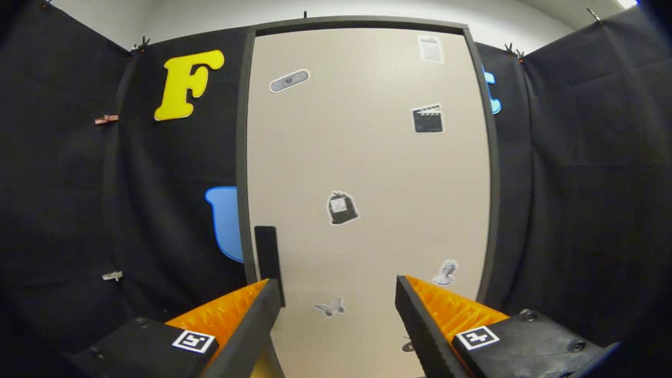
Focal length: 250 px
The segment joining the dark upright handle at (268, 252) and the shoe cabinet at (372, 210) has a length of 156 millimetres.
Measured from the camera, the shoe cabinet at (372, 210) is 321 millimetres away.
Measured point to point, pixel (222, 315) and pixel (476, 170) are 336 millimetres apart.
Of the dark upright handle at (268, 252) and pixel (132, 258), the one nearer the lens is the dark upright handle at (268, 252).
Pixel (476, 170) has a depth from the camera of 305 millimetres.
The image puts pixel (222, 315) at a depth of 99 millimetres.
